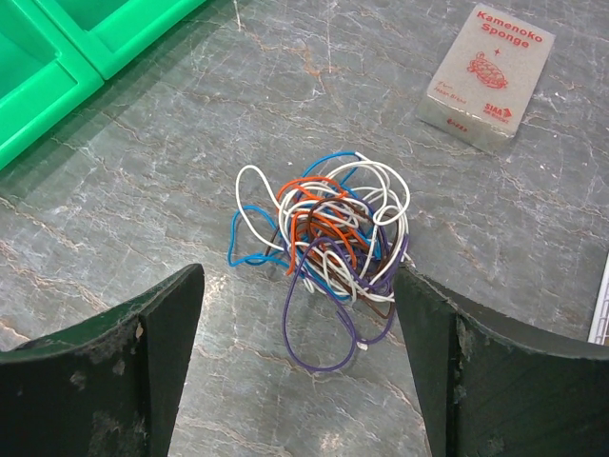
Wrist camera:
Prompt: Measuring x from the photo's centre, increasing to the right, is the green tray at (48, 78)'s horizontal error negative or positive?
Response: negative

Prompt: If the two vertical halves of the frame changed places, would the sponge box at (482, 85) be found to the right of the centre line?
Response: no

